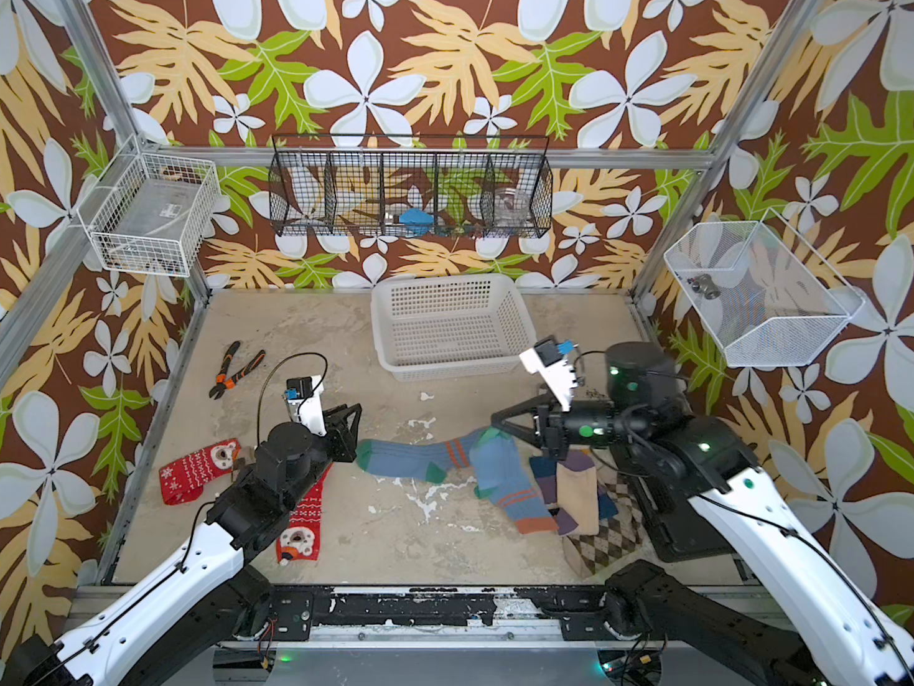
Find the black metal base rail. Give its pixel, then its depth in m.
(309, 615), 0.753 m
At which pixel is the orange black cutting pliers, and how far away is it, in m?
(224, 379), 1.043 m
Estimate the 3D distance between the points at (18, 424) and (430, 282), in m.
0.888
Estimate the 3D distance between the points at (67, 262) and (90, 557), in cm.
52.1
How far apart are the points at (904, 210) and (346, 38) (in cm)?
85.4
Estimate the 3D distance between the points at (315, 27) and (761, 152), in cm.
83.9
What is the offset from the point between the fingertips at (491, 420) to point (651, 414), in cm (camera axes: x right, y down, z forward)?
14.5, -3.2, -14.1
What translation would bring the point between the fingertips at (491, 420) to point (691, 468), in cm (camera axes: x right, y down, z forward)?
16.3, 1.5, -18.0
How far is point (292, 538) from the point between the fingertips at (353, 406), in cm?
27.9
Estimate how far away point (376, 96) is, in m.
0.866
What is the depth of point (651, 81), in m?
0.846
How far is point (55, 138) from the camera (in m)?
0.731
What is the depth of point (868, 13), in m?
0.655
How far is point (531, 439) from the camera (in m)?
0.600
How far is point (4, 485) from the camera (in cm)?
61.2
